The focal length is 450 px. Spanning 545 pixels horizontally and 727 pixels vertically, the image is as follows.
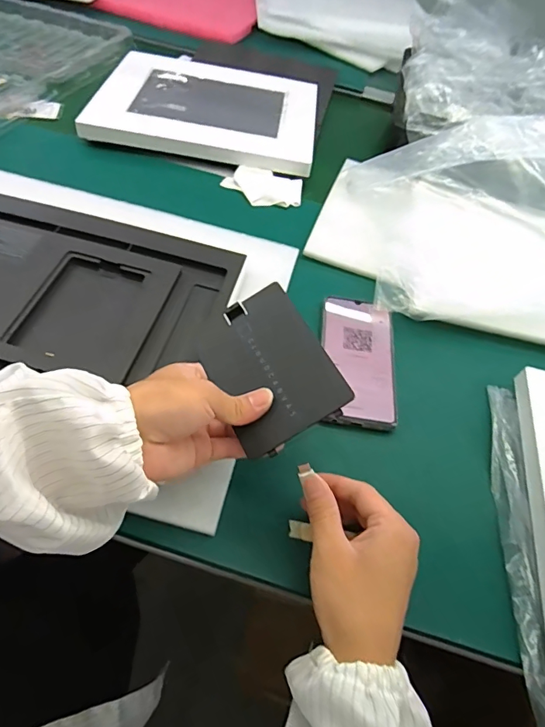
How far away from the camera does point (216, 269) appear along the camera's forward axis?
45.3 centimetres

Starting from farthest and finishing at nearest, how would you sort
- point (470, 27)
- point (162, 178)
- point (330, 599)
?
point (470, 27)
point (162, 178)
point (330, 599)

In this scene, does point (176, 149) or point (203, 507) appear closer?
point (203, 507)

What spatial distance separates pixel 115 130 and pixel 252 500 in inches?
20.00

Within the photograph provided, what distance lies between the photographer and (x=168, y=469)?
0.272 m

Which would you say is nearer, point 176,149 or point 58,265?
point 58,265

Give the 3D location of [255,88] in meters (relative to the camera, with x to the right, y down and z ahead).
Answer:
(-0.027, -0.422, 0.706)

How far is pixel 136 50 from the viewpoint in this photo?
0.738m

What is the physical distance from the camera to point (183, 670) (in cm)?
89.9

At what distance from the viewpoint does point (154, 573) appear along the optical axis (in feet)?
3.277

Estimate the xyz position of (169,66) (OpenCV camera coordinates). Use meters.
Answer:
(-0.164, -0.469, 0.726)

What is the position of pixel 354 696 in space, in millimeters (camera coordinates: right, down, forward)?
(40, 161, 213)

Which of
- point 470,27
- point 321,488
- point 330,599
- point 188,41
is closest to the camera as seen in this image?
point 330,599

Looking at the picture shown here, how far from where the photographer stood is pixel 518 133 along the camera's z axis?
52.6 cm

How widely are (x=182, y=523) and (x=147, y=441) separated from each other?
3.81 inches

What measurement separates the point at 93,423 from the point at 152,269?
0.821 ft

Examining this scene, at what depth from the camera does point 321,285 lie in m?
0.490

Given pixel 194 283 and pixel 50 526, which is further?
pixel 194 283

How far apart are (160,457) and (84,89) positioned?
69.7 cm

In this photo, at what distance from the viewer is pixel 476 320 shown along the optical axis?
18.04 inches

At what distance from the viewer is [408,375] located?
1.424ft

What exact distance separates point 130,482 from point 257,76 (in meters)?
0.712

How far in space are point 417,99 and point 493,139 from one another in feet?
0.489
